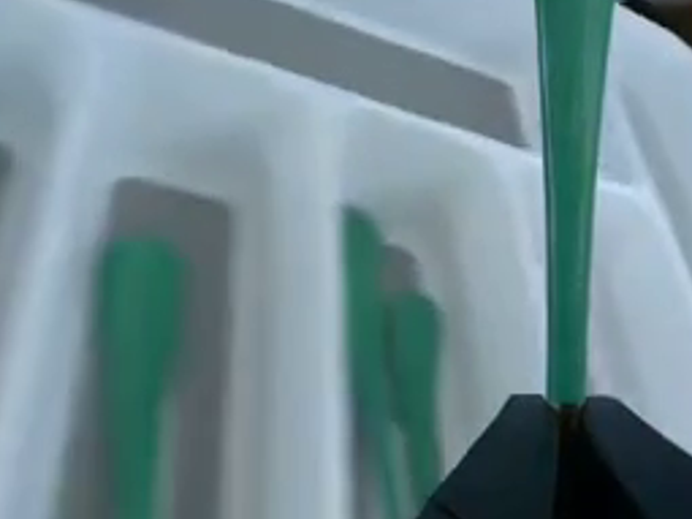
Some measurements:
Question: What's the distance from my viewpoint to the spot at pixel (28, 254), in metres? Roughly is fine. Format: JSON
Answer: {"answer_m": 0.19}

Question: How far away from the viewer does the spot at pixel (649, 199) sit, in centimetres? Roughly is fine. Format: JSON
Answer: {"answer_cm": 29}

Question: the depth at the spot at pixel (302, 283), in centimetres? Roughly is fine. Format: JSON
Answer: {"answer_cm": 22}

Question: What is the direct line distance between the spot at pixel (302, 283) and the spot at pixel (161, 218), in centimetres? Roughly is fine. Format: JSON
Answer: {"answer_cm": 5}

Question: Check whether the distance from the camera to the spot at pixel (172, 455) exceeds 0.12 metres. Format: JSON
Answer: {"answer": true}

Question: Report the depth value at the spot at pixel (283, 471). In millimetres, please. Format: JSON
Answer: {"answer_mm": 195}

